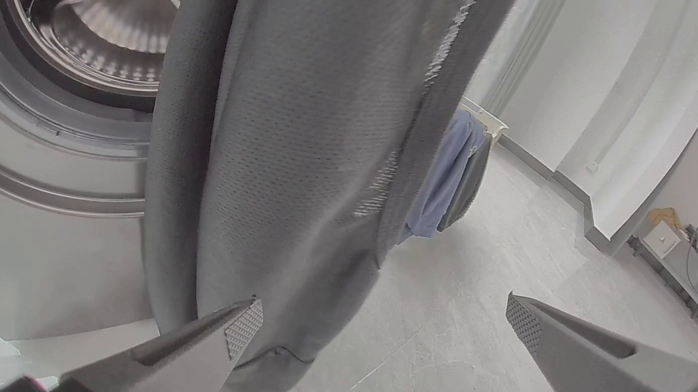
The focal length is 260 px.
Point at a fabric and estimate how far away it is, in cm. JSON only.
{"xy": [465, 139], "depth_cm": 52.5}
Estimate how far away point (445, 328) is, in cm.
50.1
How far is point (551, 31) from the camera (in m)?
1.780
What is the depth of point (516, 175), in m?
1.701
